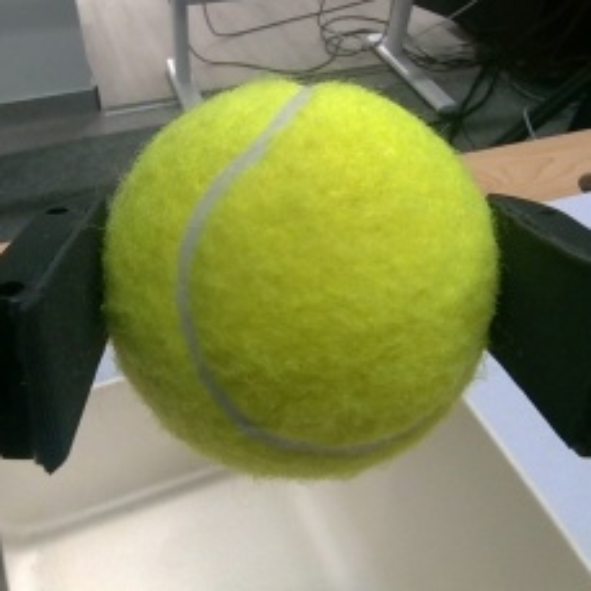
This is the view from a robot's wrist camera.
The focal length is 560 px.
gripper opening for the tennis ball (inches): 3
